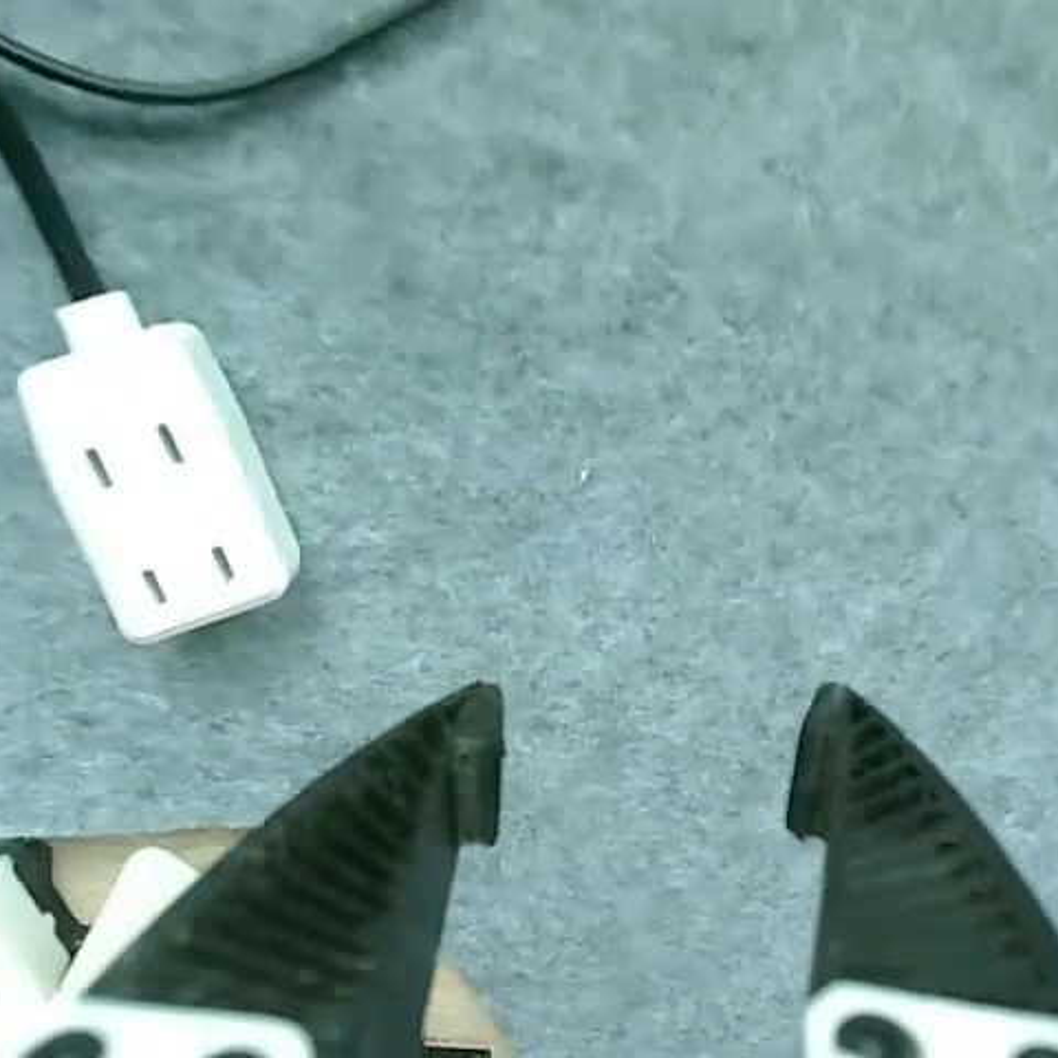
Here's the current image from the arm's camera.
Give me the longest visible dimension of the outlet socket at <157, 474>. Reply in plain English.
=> My estimate is 5.7 cm.
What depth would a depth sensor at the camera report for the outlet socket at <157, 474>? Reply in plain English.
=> Looks like 16.3 cm.
